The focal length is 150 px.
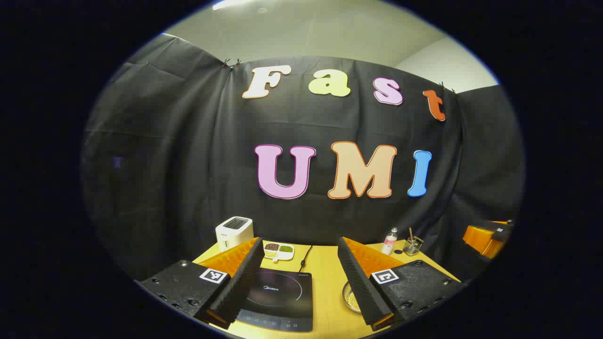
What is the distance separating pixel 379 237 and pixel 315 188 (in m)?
0.498

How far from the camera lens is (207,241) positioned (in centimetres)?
68.9

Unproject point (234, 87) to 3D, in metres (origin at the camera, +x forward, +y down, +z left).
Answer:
(0.679, -0.572, 0.390)

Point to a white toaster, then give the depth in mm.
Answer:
(233,232), 529 mm

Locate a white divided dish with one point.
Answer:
(279,251)

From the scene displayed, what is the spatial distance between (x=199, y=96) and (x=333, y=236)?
3.711ft

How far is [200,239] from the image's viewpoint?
0.657 metres

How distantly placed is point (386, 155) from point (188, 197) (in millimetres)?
1040

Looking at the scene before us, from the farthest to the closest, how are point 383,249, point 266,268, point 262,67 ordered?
1. point 262,67
2. point 383,249
3. point 266,268

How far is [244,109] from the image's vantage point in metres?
0.680

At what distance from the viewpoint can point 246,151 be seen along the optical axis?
0.700 m

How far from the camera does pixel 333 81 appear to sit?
2.149 ft

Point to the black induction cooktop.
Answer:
[277,294]

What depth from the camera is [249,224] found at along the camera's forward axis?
0.633m

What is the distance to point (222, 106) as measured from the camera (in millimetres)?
690

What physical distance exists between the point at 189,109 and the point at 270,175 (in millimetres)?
603

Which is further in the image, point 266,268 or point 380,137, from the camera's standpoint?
point 380,137

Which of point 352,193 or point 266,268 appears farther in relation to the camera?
point 352,193

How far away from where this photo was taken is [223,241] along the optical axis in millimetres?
500

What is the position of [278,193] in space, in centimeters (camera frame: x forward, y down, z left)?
(69.7, 10.4, 10.9)
